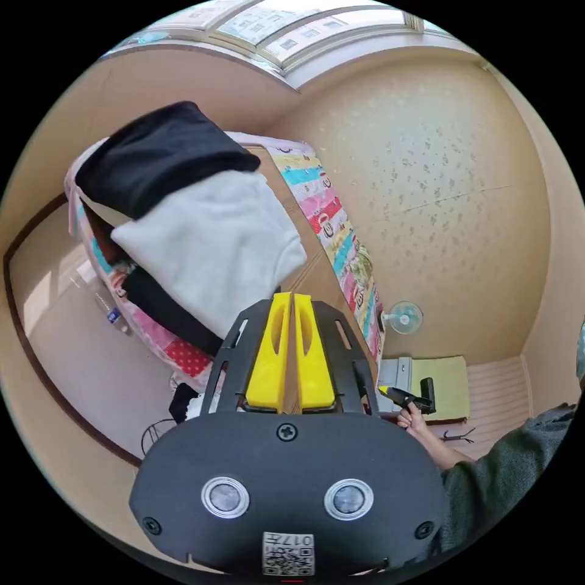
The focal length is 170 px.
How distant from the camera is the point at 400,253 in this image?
5.318 ft

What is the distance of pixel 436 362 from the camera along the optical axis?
216.6 cm

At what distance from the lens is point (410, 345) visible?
2324 millimetres

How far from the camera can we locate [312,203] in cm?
109.3

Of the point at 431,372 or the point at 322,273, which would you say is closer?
the point at 322,273

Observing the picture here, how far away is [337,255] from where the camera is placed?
1276 millimetres

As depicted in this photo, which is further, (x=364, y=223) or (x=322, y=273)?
(x=364, y=223)

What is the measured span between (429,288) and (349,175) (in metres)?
1.552

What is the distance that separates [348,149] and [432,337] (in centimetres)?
264.0

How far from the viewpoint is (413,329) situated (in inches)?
64.88

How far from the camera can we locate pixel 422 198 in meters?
1.182

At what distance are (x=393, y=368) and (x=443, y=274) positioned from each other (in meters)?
1.753

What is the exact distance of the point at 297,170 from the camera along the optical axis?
102.2 centimetres

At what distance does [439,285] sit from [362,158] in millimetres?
1602

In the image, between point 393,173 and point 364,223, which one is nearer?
point 393,173

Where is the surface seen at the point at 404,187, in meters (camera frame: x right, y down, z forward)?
(1.020, -1.022, 1.203)

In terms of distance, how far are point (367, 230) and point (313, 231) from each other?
36.67 inches

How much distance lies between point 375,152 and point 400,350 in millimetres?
2782

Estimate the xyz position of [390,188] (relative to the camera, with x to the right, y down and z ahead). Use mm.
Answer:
(902, -1025, 1275)

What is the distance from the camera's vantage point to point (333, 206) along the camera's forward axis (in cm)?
139.1

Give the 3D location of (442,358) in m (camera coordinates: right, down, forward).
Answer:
(2.486, 1.028, 2.135)

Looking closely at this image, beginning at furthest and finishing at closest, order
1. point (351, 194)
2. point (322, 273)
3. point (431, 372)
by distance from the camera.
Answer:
1. point (431, 372)
2. point (351, 194)
3. point (322, 273)

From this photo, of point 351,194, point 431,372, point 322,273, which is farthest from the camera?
point 431,372
